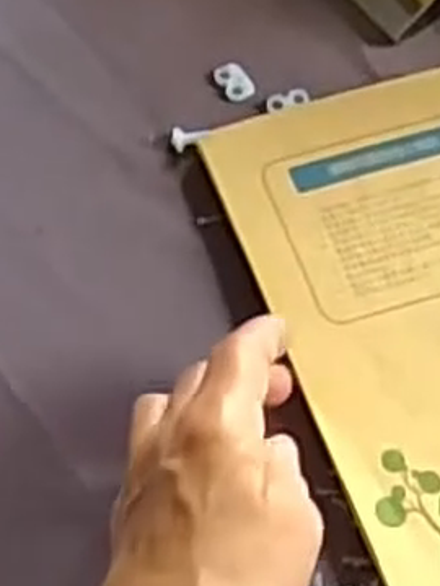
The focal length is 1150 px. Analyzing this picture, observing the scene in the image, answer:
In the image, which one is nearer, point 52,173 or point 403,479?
point 403,479

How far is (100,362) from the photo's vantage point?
439 mm

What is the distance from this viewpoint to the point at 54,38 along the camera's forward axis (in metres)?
0.511

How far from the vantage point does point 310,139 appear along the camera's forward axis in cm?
48.1

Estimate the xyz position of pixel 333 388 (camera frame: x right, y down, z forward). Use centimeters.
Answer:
(4.2, 3.5, 42.7)

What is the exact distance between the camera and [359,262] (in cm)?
45.2

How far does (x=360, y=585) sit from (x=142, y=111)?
0.219 m

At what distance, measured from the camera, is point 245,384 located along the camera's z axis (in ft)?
1.184

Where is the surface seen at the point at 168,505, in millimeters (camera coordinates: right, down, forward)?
(-15, 61, 328)

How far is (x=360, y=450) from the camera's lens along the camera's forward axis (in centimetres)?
41.7

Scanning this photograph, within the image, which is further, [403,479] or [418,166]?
[418,166]

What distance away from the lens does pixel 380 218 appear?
1.519 ft

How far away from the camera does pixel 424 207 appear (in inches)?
18.38

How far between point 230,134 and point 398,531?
0.594ft

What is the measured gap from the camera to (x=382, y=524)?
403 mm

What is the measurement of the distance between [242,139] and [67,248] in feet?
0.284

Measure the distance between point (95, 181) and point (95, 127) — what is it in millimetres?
27

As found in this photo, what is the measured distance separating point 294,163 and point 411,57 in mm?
82

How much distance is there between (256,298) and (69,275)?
76mm

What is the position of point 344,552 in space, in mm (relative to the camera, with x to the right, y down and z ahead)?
(44, 91, 404)
